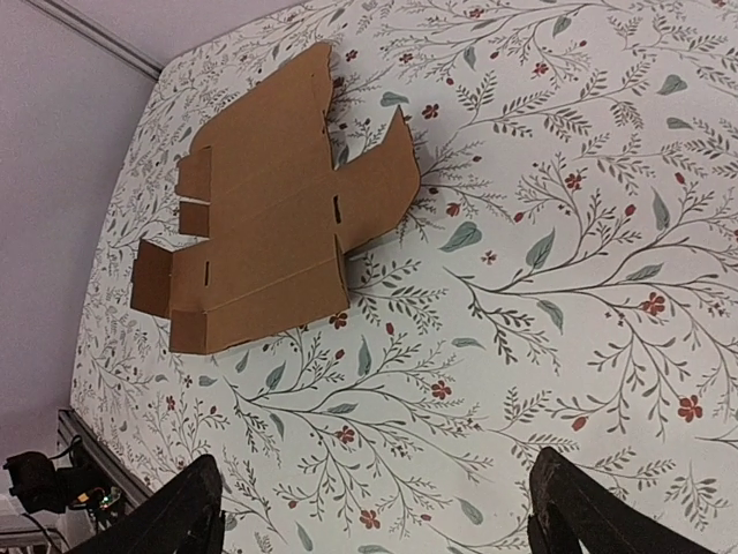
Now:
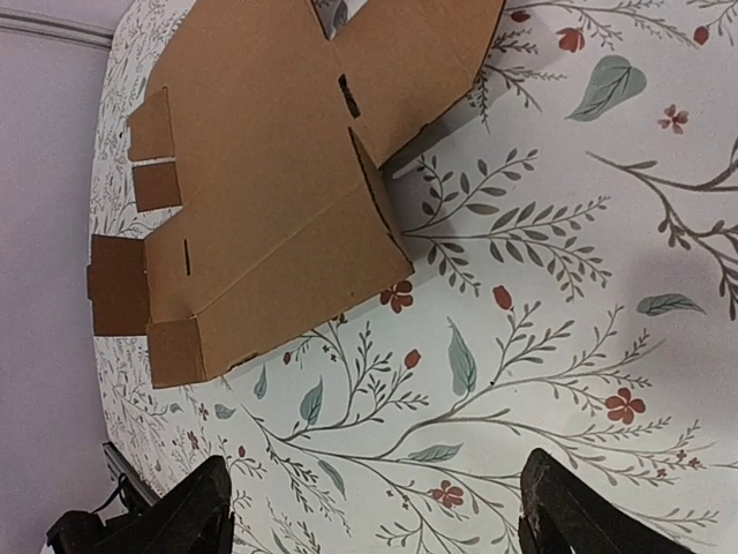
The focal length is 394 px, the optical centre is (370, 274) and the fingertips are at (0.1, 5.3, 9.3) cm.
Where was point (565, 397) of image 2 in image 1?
[412, 382]
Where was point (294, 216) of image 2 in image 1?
[291, 267]
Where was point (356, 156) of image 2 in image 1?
[335, 243]
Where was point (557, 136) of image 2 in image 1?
[431, 256]
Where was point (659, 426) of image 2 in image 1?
[458, 403]
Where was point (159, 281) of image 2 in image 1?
[181, 283]
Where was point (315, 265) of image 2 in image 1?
[298, 296]
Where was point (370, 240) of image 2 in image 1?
[331, 289]
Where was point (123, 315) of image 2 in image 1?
[151, 300]
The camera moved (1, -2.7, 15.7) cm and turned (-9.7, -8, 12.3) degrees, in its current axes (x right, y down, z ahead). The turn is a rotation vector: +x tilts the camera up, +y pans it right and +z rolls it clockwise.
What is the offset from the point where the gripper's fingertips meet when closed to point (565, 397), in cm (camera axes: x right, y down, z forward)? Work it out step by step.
In image 1: (412, 382)
Lens distortion: too large to triangulate
Depth by eye: about 12.9 cm
Right of the camera: about 7.2 cm
Down from the camera: about 4.5 cm
Offset = (right, down, depth) - fingertips = (7.2, 4.5, 12.9) - (0.1, 5.3, 9.3) = (7.1, -0.8, 3.6) cm
Is that point where the fingertips would close? no
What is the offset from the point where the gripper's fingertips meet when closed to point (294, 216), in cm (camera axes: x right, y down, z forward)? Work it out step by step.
In image 1: (291, 267)
Lens distortion: small
With the camera's turn undone = (291, 267) rotated by (9.7, 8, -12.3) degrees = (339, 212)
Parallax in x = 339 - 294 = 45 px
Pixels from centre = 339 - 370 = -31 px
Depth = (focal length * move right - pixels from centre * move ahead) / parallax = (394 * 1 - (-31) * 15.7) / 45 = (394 - (-486.7)) / 45 = 880.7 / 45 = 19.6 cm
Right of the camera: about -3.9 cm
Down from the camera: about -3.0 cm
Offset = (right, down, depth) - fingertips = (-3.9, -3.0, 19.6) - (0.1, 5.3, 9.3) = (-4.0, -8.3, 10.3) cm
Is that point where the fingertips would close? no
